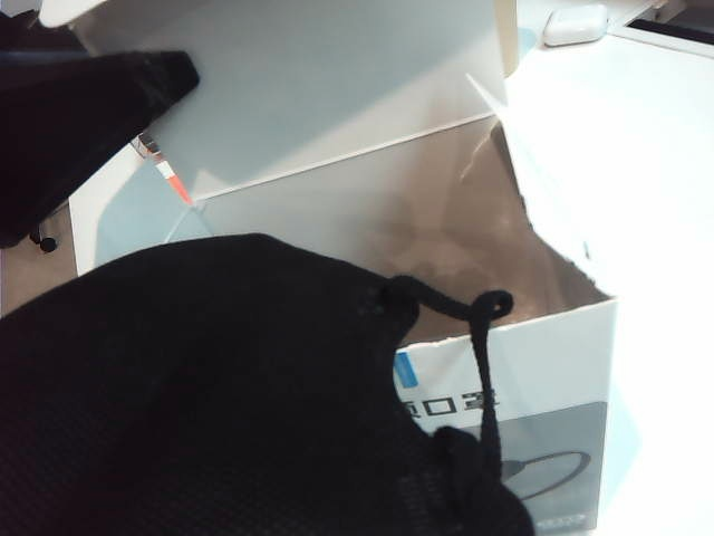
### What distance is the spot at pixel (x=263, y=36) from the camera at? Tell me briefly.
It's about 15.3 centimetres away.

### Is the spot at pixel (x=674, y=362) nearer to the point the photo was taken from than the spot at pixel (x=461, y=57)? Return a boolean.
false

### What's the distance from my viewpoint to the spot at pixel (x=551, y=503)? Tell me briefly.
Roughly 19.7 centimetres.

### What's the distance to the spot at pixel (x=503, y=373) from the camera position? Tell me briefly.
13.6 centimetres.

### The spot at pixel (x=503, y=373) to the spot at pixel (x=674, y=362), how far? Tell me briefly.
Just about 17.2 centimetres.

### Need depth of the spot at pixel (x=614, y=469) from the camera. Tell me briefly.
That's 23.7 centimetres.

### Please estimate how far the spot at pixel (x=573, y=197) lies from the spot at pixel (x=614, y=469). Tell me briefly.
The distance is about 18.9 centimetres.

